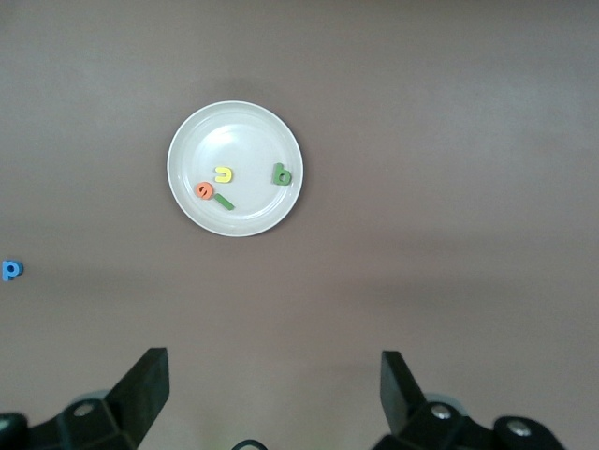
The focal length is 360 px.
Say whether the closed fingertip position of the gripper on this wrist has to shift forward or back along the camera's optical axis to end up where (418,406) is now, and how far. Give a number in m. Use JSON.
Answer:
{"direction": "back", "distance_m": 0.052}

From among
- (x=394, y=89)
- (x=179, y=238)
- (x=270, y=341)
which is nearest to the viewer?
(x=394, y=89)

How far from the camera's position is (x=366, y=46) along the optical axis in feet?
1.731

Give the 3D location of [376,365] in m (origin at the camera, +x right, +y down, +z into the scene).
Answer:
(0.130, 0.241, 0.629)

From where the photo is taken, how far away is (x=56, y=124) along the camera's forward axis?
534mm

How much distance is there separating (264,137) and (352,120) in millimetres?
135

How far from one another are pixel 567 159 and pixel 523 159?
0.237 ft

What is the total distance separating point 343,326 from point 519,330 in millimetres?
310

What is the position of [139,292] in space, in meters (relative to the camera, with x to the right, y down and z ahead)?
(-0.266, 0.107, 0.592)

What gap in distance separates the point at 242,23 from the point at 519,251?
0.564 meters

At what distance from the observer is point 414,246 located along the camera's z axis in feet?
1.939

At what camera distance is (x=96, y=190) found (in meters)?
0.556

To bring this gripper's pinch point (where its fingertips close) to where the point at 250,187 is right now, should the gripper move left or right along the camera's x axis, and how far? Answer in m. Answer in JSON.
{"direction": "left", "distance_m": 0.069}

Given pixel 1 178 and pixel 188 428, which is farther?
pixel 188 428

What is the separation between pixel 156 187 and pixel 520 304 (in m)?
0.633

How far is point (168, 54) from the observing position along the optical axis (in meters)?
0.520

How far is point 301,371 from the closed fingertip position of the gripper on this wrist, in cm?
50.3

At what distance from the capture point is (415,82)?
54.0cm

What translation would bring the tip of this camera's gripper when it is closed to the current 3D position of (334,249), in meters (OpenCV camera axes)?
(0.064, -0.022, 0.424)

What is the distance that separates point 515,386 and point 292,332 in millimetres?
415

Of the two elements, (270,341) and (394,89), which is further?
(270,341)

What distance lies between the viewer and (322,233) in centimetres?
58.1

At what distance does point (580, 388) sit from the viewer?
65.0cm

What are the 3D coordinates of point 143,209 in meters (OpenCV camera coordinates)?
(-0.247, -0.027, 0.564)

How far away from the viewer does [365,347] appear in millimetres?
623

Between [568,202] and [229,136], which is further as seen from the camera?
[568,202]

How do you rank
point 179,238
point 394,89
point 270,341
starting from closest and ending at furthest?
point 394,89
point 179,238
point 270,341
